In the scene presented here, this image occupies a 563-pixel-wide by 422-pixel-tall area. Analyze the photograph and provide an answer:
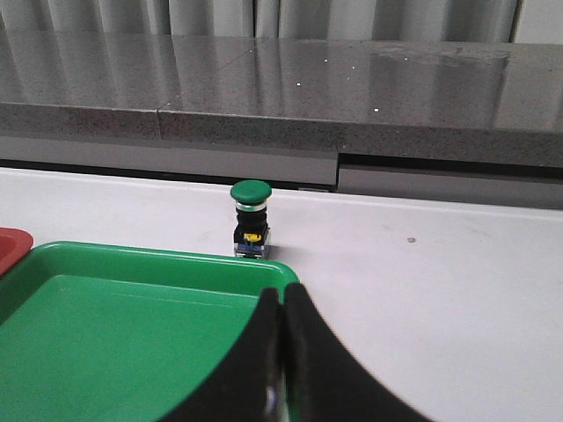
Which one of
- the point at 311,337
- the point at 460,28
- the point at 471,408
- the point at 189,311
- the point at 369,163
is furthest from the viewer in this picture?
the point at 460,28

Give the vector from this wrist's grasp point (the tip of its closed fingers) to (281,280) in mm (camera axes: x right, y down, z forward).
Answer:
(-1, 36, 254)

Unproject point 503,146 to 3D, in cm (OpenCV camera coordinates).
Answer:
(24.6, -5.9, 47.7)

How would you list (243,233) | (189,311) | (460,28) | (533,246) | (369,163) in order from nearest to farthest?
1. (189,311)
2. (243,233)
3. (533,246)
4. (369,163)
5. (460,28)

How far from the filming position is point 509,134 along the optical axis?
18.53 inches

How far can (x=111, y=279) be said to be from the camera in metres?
0.40

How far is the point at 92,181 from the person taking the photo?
1.926ft

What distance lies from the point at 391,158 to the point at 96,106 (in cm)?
37.4

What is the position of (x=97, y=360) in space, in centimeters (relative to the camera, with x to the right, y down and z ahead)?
(-13.3, 11.7, 32.1)

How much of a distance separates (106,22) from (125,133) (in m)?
0.66

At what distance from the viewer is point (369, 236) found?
0.47 meters

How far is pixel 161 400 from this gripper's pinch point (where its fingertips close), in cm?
21.7

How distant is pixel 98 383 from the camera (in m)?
0.30

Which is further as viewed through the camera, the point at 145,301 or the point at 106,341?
the point at 145,301

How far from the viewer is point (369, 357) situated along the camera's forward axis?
12.77 inches

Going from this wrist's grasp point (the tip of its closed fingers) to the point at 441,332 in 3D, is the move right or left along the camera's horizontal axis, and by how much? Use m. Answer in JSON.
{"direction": "right", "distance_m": 0.126}

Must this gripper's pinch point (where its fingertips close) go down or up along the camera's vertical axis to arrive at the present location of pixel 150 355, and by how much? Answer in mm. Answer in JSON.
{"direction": "down", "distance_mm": 83}

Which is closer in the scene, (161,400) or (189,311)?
(161,400)

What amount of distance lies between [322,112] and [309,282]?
22.9 cm

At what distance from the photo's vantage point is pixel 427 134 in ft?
1.59

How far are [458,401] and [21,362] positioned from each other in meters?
0.31

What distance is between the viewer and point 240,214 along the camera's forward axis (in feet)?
1.31

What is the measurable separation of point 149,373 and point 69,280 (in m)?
0.14

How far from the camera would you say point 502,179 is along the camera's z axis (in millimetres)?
511

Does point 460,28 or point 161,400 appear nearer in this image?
point 161,400

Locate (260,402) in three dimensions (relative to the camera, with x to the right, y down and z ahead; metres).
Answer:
(-0.003, 0.030, 0.065)

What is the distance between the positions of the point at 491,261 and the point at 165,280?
31.3 cm
